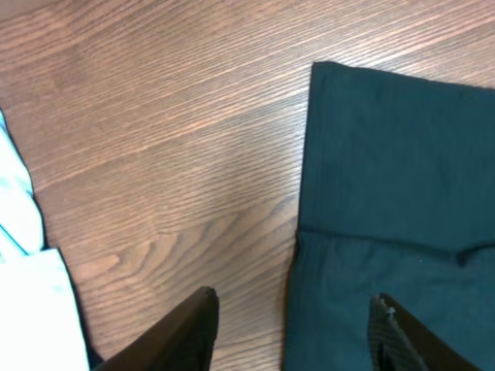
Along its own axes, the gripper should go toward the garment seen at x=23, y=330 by 26 centimeters to the left and 19 centimeters down.
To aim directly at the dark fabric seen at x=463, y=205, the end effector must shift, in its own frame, down.
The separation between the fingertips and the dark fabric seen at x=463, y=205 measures 29 centimeters.
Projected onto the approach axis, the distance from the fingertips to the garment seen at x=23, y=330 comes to 15 centimeters.
